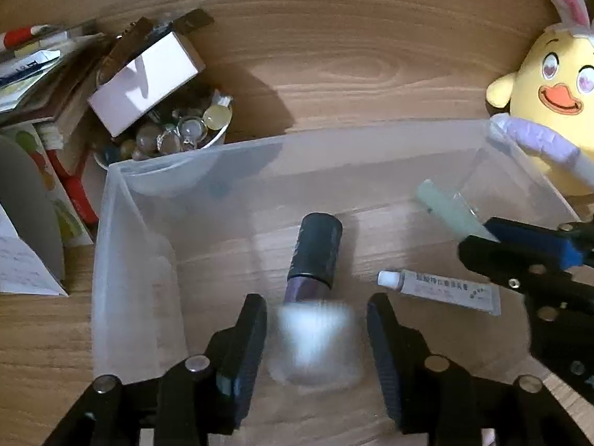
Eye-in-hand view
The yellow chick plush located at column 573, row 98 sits 199 mm from the camera.
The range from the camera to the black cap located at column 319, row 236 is 181 mm.
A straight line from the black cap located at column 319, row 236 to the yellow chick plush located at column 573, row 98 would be 256 mm long.
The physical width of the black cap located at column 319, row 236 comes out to 24 mm.
